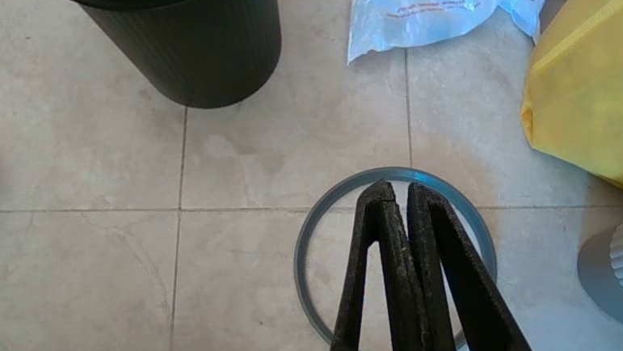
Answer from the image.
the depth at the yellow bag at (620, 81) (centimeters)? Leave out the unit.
52.7
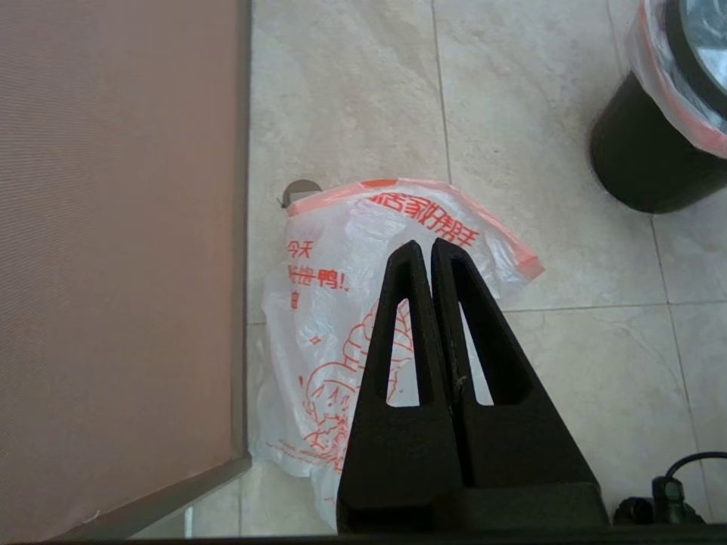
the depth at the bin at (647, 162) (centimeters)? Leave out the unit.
65.2
